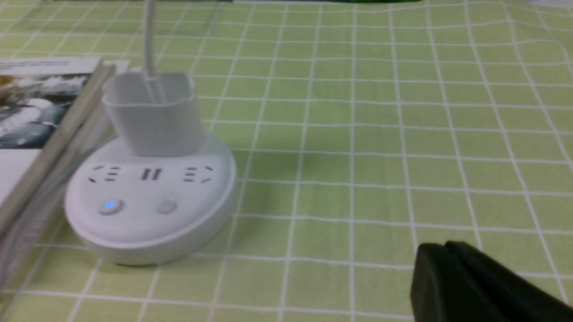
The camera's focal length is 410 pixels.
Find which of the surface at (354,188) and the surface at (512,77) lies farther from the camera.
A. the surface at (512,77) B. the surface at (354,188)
A.

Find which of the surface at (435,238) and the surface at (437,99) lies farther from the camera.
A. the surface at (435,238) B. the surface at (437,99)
B.

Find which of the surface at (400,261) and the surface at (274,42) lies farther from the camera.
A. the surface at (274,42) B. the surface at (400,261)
A.

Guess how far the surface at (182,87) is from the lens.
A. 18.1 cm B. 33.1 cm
B.

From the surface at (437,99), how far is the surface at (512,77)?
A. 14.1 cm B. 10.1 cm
B.

